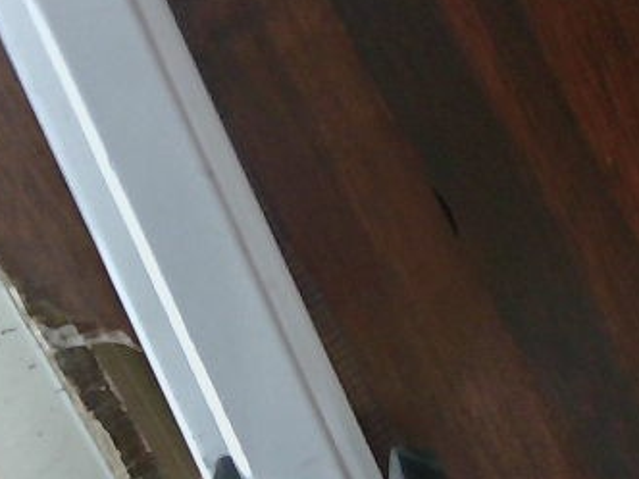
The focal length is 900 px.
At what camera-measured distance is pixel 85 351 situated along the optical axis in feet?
0.759

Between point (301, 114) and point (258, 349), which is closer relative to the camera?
point (258, 349)

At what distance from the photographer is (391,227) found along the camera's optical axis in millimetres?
245

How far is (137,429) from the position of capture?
9.17 inches

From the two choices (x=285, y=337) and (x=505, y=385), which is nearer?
(x=285, y=337)

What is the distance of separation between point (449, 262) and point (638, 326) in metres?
0.056

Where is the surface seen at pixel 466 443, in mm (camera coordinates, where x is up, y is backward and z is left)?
(-55, -246, -40)

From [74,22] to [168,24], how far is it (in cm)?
1.6

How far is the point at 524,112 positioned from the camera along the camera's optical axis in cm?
25.1

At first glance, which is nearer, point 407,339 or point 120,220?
point 120,220

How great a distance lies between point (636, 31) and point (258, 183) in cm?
11.2

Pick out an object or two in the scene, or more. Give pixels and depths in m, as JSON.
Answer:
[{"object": "white bar", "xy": [154, 208], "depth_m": 0.146}]

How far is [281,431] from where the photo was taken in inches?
5.77

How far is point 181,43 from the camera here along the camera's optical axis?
0.155 m

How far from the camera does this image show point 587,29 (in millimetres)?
254

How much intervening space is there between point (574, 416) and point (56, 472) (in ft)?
0.463

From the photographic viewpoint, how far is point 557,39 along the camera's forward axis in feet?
0.828

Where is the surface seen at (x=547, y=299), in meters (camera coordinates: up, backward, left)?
(-0.016, -0.250, -0.062)
